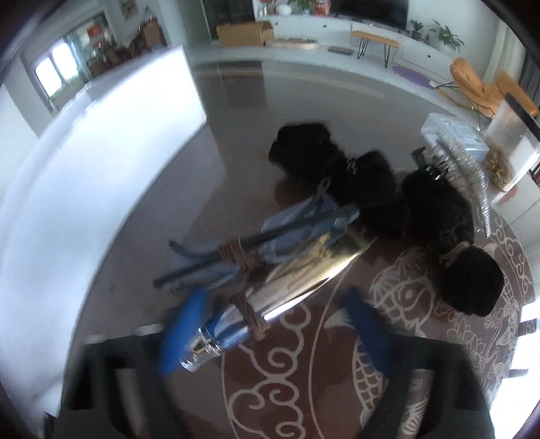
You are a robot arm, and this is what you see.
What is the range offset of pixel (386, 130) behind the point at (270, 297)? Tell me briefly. Roughly 7.8 centimetres.
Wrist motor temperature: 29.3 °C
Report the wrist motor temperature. The wrist motor temperature is 29.3 °C.
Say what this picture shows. The picture shows several black and metallic objects grouped on a dark, decoratively patterned table in a bright room.
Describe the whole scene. A dark tabletop with a pale swirling pattern holds a small cluster of items, including a shiny metallic bar-shaped object, a dark rod-like piece and some black, rounded objects. A white panel stands on the left, and blurry dark gripper parts show at the bottom. Behind the table is a bright room with plants and a tan seat.
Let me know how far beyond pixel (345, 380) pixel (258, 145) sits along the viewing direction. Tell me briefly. By about 8.7 centimetres.
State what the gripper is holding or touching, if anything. The gripper does not appear to be holding anything.
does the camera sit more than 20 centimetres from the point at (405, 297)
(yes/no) No
